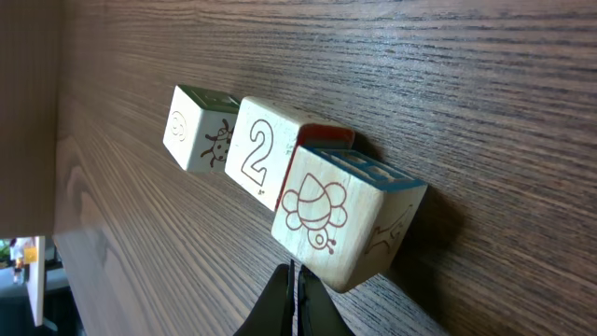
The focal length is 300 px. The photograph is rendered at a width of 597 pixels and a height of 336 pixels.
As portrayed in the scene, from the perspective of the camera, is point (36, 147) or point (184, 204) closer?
point (184, 204)

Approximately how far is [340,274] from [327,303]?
0.01 m

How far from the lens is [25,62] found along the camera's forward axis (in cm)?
47.1

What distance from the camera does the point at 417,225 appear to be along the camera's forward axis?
3.64 inches

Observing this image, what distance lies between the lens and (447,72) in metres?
0.09

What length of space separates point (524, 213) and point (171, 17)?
22.6cm

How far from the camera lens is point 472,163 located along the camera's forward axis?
0.08 meters

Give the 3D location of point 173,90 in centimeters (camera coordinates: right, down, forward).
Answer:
(-8.4, -5.3, 20.7)

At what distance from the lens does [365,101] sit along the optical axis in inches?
4.10

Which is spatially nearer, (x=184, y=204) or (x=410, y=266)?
(x=410, y=266)

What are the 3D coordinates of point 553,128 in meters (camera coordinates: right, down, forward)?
(0.060, -0.009, 0.070)

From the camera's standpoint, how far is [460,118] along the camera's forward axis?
84 mm

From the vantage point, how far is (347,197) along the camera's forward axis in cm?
7.5

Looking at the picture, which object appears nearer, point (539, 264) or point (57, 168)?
point (539, 264)

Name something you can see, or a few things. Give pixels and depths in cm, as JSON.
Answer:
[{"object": "bee cube", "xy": [345, 219], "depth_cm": 7.5}]

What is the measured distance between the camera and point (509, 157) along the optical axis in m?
0.08

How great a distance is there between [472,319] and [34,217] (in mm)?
705

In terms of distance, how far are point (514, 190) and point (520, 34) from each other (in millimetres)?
39
